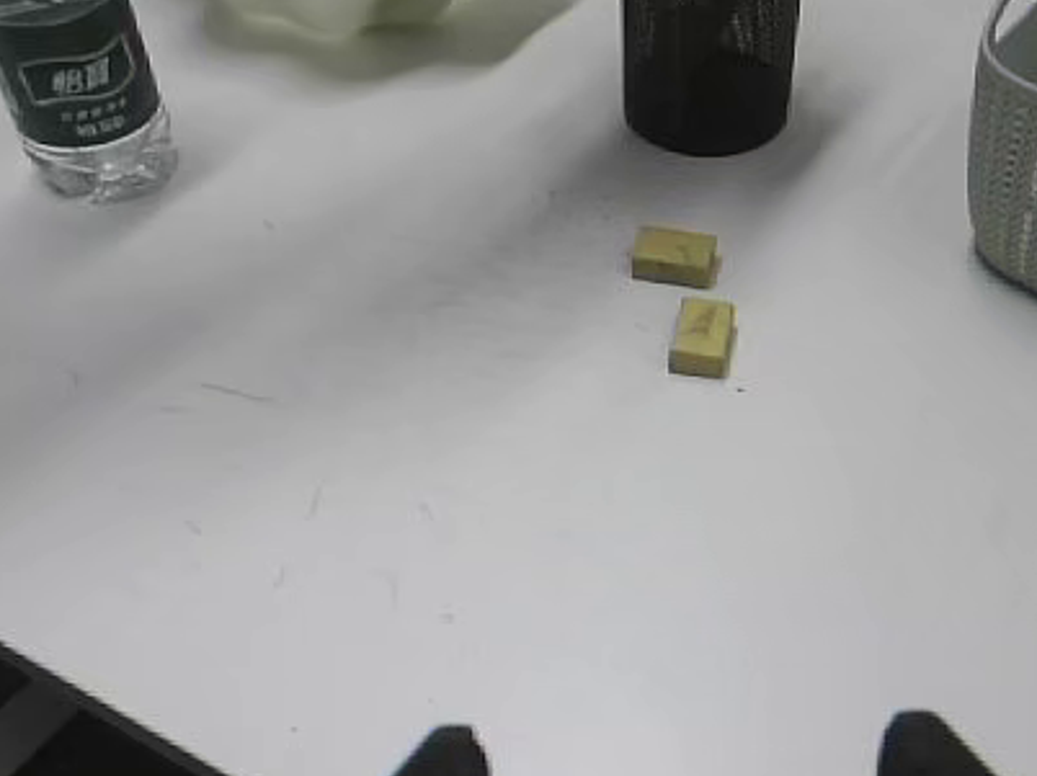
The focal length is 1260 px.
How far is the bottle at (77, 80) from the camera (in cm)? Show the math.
True size ≈ 5.4 cm
Endpoints: (9, 103), (146, 57)
Size in the image = √((146 − 9)² + (103 − 57)²) = 145 px
Distance from the camera = focal length × true size ÷ size in the image = 1260 × 5.4 ÷ 145 = 46.9 cm
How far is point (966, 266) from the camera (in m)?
0.524
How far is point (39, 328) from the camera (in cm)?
48.5
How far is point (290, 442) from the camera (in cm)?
45.3
